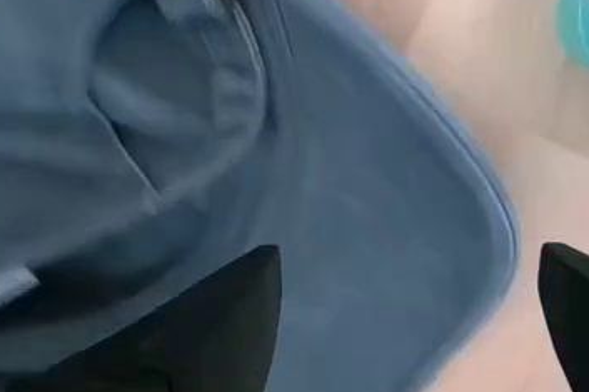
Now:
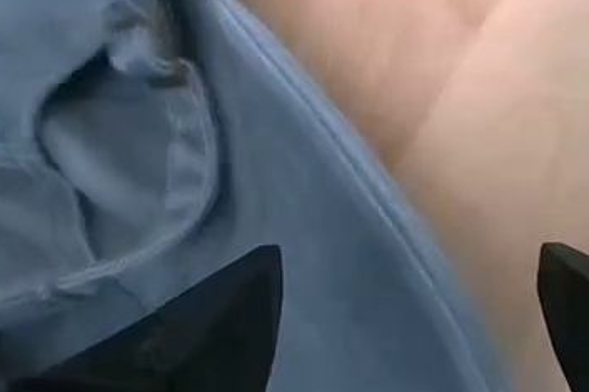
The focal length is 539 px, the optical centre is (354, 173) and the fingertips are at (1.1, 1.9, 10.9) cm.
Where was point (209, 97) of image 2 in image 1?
[253, 31]
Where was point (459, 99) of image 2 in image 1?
[442, 11]
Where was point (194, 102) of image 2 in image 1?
[247, 37]
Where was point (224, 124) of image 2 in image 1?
[263, 49]
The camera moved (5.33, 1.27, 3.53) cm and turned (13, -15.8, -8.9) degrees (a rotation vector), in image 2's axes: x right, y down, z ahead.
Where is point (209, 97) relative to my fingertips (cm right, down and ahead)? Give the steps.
Match in image 1: (253, 31)
Lens distortion: small
Without the rotation = (253, 31) rotated by (-13, 15.8, 8.9) degrees = (417, 156)
Disparity in x = 417 - 209 = 208 px
Pixels from centre = 417 - 354 = 63 px
Depth = (focal length × move right - pixels from centre × move ahead) / disparity = (539 × 5.33 - 63 × 3.53) / 208 = (2872.87 - 222.39) / 208 = 2650.48 / 208 = 12.7 cm
Right of the camera = (x - centre x) × depth / focal length = (209 - 354) × 12.7 / 539 = -3.4 cm
Down from the camera = (y - centre y) × depth / focal length = (97 - 173) × 12.7 / 539 = -1.8 cm
From the fingertips = (right, down, depth) - fingertips = (-3.4, -1.8, 12.7) - (1.1, 1.9, 10.9) = (-4.5, -3.7, 1.8) cm
Between the fingers? no
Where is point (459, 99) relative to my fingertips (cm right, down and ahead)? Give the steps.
Match in image 1: (442, 11)
Lens distortion: small
Without the rotation = (442, 11) rotated by (-13, 15.8, 8.9) degrees = (616, 158)
Disparity in x = 616 - 459 = 157 px
Pixels from centre = 616 - 354 = 262 px
Depth = (focal length × move right - pixels from centre × move ahead) / disparity = (539 × 5.33 - 262 × 3.53) / 157 = (2872.87 - 924.86) / 157 = 1948.01 / 157 = 12.4 cm
Right of the camera = (x - centre x) × depth / focal length = (459 - 354) × 12.4 / 539 = 2.4 cm
Down from the camera = (y - centre y) × depth / focal length = (99 - 173) × 12.4 / 539 = -1.7 cm
From the fingertips = (right, down, depth) - fingertips = (2.4, -1.7, 12.4) - (1.1, 1.9, 10.9) = (1.3, -3.6, 1.5) cm
Between the fingers? no
